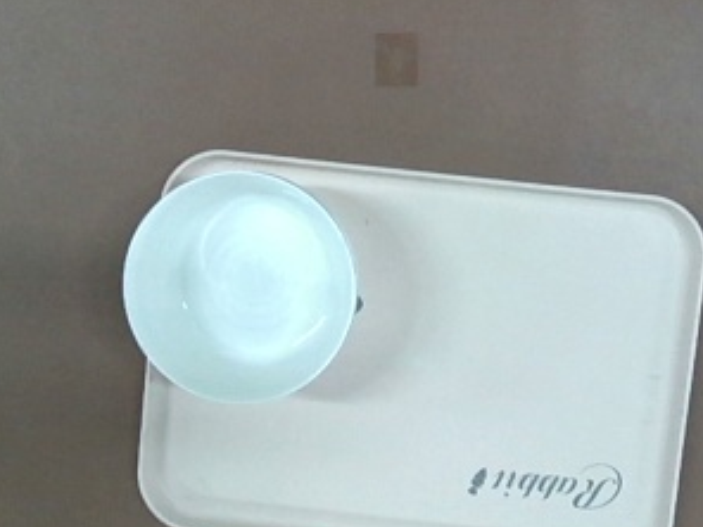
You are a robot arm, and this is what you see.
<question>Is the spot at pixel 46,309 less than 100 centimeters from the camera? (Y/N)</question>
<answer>Y</answer>
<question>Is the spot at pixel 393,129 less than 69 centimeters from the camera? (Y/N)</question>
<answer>Y</answer>
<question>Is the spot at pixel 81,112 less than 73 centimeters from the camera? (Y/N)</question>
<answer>Y</answer>
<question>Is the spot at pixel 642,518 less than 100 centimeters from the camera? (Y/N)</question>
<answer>Y</answer>
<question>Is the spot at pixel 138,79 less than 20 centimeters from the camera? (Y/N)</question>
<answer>N</answer>
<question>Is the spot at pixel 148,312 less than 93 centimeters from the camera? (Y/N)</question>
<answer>Y</answer>
